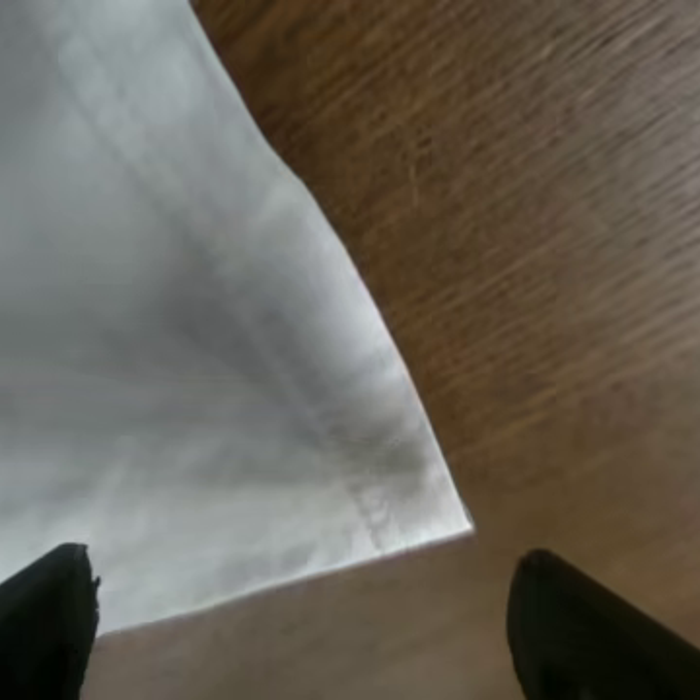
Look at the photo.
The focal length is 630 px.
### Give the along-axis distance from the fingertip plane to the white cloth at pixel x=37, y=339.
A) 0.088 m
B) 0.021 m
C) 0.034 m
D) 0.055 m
C

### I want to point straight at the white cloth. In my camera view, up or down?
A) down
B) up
B

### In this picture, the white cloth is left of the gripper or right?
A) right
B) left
B

